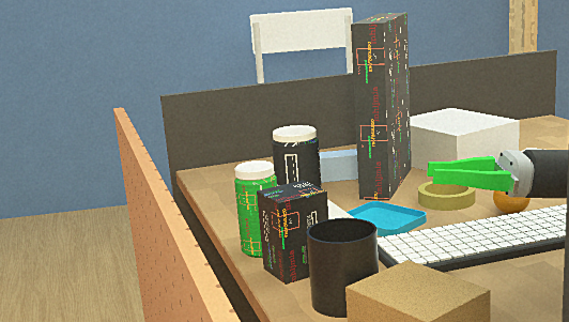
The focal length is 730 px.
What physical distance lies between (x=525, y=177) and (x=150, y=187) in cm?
47.7

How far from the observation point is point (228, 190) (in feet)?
4.67

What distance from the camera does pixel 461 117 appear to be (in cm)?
149.7

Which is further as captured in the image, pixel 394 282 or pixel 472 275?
pixel 472 275

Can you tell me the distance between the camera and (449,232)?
42.53 inches

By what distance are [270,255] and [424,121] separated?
0.60m

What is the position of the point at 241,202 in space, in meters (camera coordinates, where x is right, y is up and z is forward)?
(-0.063, -0.061, 1.067)

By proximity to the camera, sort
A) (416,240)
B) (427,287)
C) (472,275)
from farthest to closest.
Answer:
1. (416,240)
2. (472,275)
3. (427,287)

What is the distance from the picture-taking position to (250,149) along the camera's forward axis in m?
1.63

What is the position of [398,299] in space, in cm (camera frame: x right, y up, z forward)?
(12.7, -15.4, 80.0)

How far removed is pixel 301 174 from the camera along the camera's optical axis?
4.364 feet

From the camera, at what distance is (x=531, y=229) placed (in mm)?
1061

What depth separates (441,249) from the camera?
3.333 ft

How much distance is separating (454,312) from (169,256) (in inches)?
13.05

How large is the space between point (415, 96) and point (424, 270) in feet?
2.98

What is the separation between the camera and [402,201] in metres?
1.28
